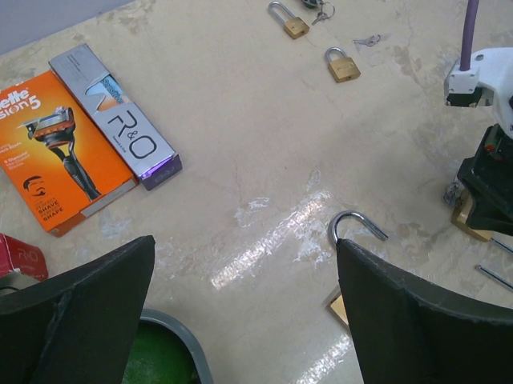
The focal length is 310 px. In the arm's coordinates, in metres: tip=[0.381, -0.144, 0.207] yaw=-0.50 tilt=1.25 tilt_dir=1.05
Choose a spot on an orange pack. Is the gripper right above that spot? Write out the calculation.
Orange pack: at (65, 170)
Going straight down, the gripper lands at: (238, 291)
Gap right in the picture ≈ -0.186 m
Gap up in the picture ≈ 0.117 m
Picture right, in the arm's axes = (cos(yaw), sin(yaw)) = (cos(-0.50), sin(-0.50)) = (0.878, -0.479)
Picture up, in the arm's axes = (-sin(yaw), cos(yaw)) = (0.479, 0.878)
Move = gap right * picture right + gap up * picture up = -0.186 * (0.878, -0.479) + 0.117 * (0.479, 0.878) = (-0.107, 0.192) m
Target = tip + move = (0.381, -0.144) + (-0.107, 0.192) = (0.274, 0.048) m
Length of the move = sqrt((-0.107)^2 + 0.192^2) = 0.220 m
Lined up (within 0.02 m)? 0.220 >= 0.02, so no
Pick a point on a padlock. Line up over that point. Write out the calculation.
Padlock: at (345, 70)
Going straight down, the gripper lands at: (238, 291)
Gap right in the picture ≈ 0.142 m
Gap up in the picture ≈ 0.297 m
Picture right, in the arm's axes = (cos(yaw), sin(yaw)) = (cos(-0.50), sin(-0.50)) = (0.878, -0.479)
Picture up, in the arm's axes = (-sin(yaw), cos(yaw)) = (0.479, 0.878)
Move = gap right * picture right + gap up * picture up = 0.142 * (0.878, -0.479) + 0.297 * (0.479, 0.878) = (0.267, 0.193) m
Target = tip + move = (0.381, -0.144) + (0.267, 0.193) = (0.648, 0.049) m
Length of the move = sqrt(0.267^2 + 0.193^2) = 0.329 m
Lined up already (within 0.02 m)? 0.329 >= 0.02, so no
